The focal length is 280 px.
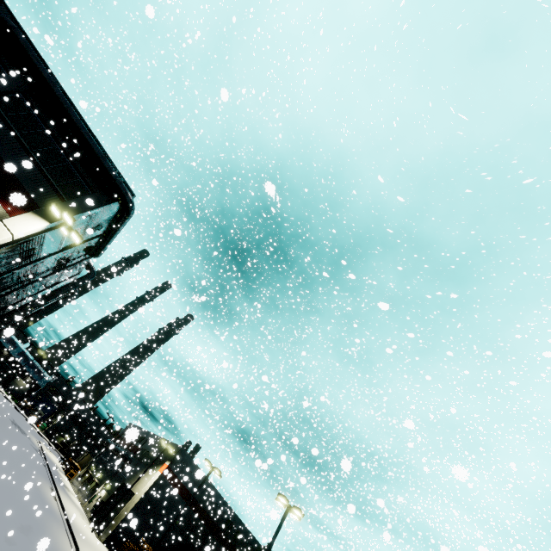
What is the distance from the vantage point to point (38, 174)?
1670 centimetres

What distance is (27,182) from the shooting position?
16.2 m

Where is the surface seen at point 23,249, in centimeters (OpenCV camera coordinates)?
(-1681, -175, 1839)

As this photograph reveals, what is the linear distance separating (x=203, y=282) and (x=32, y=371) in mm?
94153

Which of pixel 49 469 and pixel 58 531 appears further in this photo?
pixel 49 469

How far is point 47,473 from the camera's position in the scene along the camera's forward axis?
34.4 metres

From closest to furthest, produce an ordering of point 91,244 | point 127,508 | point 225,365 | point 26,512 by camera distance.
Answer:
point 225,365 → point 26,512 → point 91,244 → point 127,508

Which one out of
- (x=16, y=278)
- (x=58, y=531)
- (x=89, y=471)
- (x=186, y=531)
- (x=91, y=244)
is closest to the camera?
(x=58, y=531)

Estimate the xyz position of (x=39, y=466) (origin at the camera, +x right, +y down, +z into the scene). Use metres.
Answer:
(-28.98, 23.38, 33.78)

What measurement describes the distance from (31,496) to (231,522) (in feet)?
88.2

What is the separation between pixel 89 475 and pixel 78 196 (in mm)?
47244

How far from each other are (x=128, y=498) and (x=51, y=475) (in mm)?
10397

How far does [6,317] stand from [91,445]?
228 ft

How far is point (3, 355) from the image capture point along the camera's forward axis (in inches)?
2977

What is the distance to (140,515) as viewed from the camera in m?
31.5

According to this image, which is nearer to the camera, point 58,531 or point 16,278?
point 58,531

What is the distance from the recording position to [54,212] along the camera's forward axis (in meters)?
16.3

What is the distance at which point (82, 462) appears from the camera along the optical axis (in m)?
55.0

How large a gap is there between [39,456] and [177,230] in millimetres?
52739

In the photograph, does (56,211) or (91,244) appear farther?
(91,244)

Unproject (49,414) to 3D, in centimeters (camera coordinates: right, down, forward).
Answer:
(-6040, 3716, 7362)

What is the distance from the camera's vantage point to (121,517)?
99.7 feet

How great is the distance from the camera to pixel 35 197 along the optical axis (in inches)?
643
